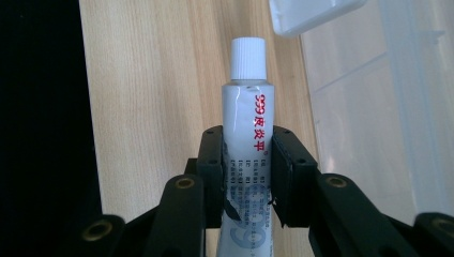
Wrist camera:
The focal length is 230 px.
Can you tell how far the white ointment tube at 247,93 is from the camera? Roughly 8.7 cm.
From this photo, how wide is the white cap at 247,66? I'd put it at 1.3 cm.
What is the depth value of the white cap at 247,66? The white cap at 247,66 sits about 9.1 cm away.
